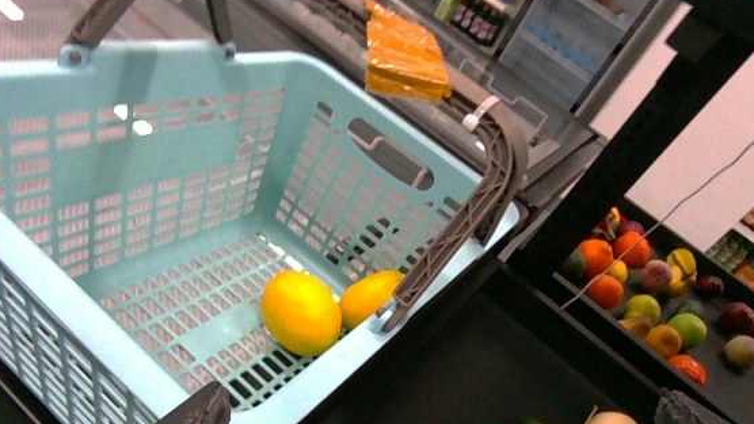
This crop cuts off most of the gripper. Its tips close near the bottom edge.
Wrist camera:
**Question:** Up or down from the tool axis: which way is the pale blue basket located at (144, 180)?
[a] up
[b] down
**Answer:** b

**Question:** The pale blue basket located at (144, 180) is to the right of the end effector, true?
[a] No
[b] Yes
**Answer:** a

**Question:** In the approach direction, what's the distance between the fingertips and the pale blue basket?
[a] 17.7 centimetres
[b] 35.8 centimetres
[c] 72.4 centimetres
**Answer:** b

